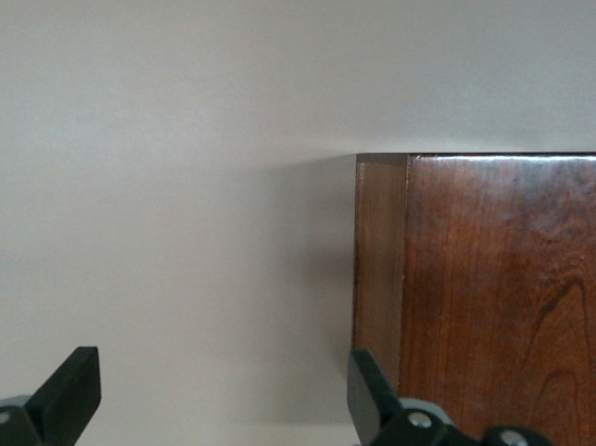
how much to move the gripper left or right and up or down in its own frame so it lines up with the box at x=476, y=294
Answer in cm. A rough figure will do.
right 22 centimetres / down 3 centimetres

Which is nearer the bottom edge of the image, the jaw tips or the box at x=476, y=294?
the jaw tips

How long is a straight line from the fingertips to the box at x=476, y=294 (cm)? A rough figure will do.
31 centimetres

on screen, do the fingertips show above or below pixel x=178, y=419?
above

